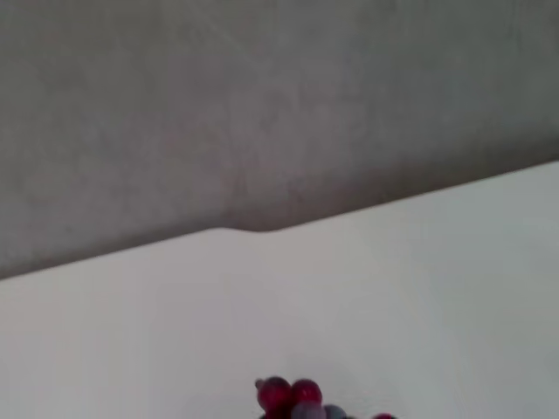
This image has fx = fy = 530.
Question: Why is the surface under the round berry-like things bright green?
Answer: It isn't green; that surface is white.

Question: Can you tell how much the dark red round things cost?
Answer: No, I can't tell their price from a photo.

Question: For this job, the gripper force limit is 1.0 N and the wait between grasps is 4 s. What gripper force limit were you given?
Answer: 1.0 N

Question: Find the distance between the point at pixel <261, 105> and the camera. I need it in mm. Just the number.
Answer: 408

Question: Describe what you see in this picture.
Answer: A plain white surface with a slanted edge sits against a grey area, and a small cluster of dark red and bluish berry-like things shows at the bottom.

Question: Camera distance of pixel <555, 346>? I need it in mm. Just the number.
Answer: 365

